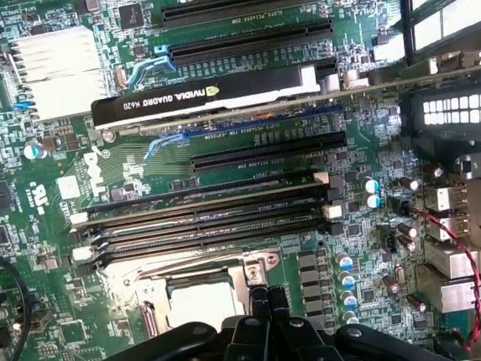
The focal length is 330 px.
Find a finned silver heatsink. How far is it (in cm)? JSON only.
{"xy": [57, 64], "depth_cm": 17.9}
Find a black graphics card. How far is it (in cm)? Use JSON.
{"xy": [208, 96], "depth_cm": 12.3}
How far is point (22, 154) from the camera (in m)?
0.198
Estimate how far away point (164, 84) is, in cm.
19.0
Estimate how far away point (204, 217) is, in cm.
20.3
